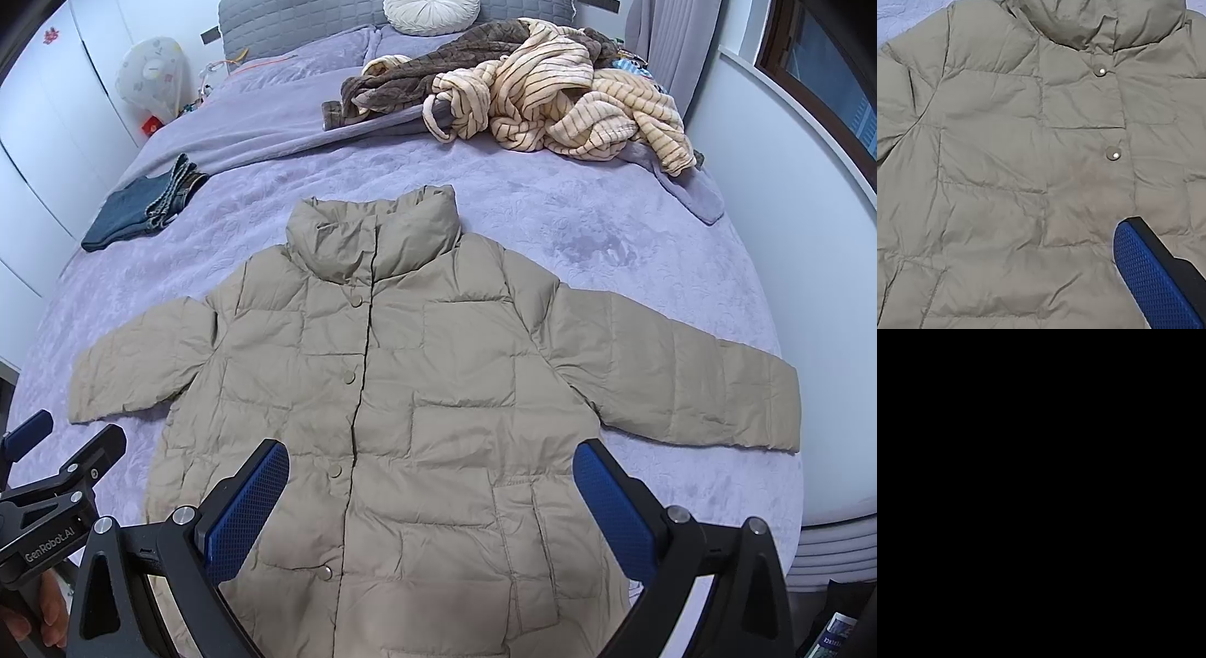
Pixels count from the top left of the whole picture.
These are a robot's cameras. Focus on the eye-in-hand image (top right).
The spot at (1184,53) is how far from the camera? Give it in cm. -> The z-distance from the camera to the spot at (1184,53) is 41.2 cm.
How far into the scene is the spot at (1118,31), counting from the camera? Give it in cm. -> The camera sees the spot at (1118,31) at a depth of 40.7 cm.
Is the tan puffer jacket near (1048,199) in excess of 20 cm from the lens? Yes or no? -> yes
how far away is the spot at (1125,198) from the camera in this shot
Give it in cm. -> The camera is separated from the spot at (1125,198) by 34.5 cm.
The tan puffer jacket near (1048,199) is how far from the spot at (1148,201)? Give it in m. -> The direct distance between the spot at (1148,201) and the tan puffer jacket near (1048,199) works out to 0.097 m.
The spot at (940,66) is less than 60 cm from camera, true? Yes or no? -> yes
